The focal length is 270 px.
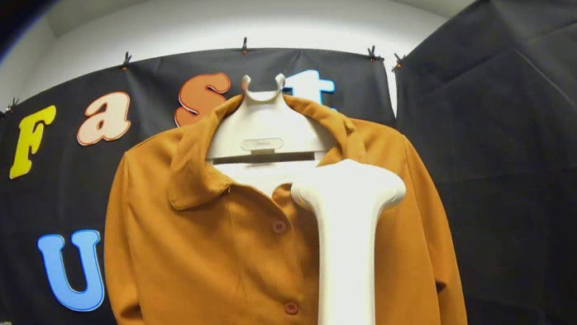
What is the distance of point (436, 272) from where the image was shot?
0.289m

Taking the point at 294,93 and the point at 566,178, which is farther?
the point at 294,93

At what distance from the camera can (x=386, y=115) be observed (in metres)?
1.107

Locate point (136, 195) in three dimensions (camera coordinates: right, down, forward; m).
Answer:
(-0.191, 0.034, 0.299)

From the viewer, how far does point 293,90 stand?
3.406 feet

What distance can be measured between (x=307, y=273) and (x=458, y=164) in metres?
0.684

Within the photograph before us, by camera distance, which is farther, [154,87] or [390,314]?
[154,87]

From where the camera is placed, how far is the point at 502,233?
19.63 inches

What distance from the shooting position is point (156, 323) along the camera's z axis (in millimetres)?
231

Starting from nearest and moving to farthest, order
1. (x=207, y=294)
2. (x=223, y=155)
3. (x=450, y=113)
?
(x=207, y=294) → (x=223, y=155) → (x=450, y=113)

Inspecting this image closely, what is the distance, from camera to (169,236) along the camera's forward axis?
279 mm

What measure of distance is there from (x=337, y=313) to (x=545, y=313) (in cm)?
62.9

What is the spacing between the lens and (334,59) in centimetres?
116.1

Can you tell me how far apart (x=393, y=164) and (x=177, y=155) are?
27.6cm

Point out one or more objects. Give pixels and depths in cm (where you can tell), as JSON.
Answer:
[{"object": "garment steamer", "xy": [347, 274]}, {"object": "white hanger", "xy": [265, 132]}, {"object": "orange-brown buttoned shirt", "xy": [210, 265], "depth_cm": 26.9}]

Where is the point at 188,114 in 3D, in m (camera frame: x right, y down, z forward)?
(-0.361, -0.208, 0.914)

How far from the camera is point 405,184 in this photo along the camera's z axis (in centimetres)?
33.2

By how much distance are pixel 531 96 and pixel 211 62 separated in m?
1.068
